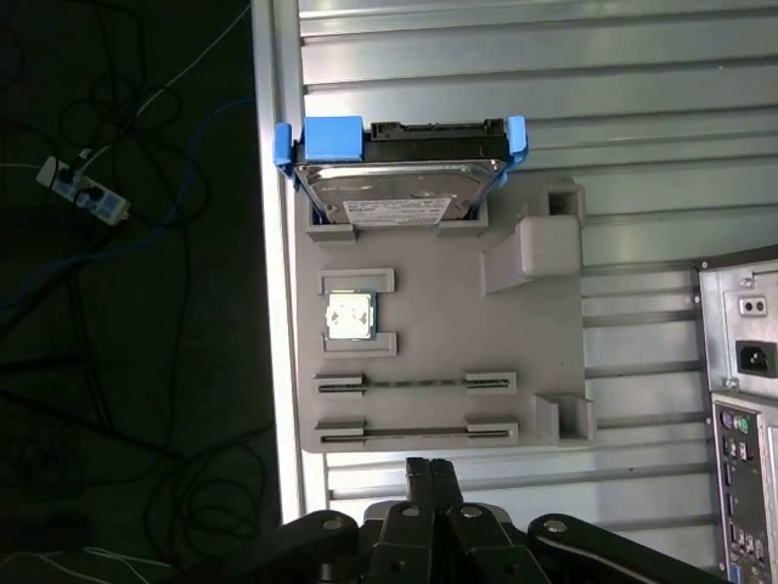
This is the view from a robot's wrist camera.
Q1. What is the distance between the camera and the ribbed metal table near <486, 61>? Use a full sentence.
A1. From the viewpoint of this photo, the ribbed metal table near <486, 61> is 15.0 inches away.

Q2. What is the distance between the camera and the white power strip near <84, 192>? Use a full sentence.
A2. From the viewpoint of this photo, the white power strip near <84, 192> is 46.4 inches away.

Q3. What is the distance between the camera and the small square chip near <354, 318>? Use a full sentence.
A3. From the viewpoint of this photo, the small square chip near <354, 318> is 14.0 inches away.

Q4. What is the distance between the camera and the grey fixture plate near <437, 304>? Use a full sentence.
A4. From the viewpoint of this photo, the grey fixture plate near <437, 304> is 14.5 inches away.

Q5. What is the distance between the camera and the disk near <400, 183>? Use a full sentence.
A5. From the viewpoint of this photo, the disk near <400, 183> is 9.4 inches away.

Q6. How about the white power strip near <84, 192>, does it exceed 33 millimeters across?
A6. Yes

